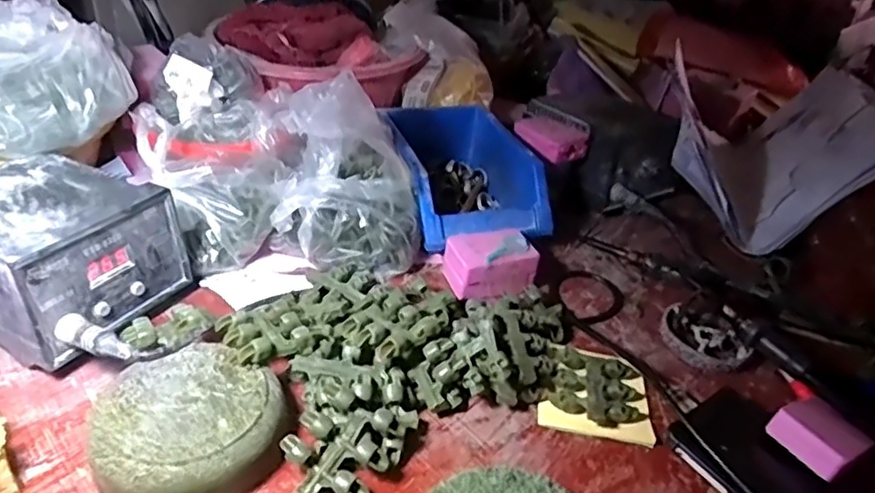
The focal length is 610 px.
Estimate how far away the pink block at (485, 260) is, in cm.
51.6
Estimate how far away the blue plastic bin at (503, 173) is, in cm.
59.6
